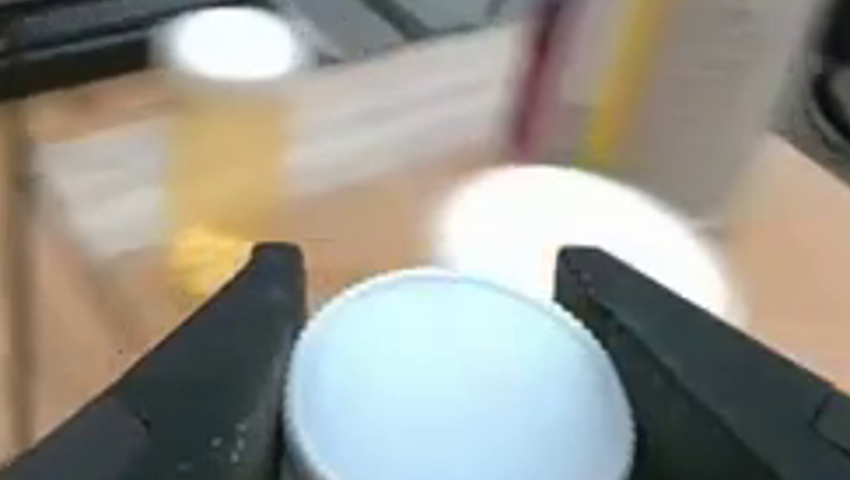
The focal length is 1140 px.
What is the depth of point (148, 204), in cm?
26.8
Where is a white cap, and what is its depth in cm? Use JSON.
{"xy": [459, 422], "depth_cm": 8.2}
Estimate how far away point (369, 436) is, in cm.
8.0
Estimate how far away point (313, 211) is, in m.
0.276
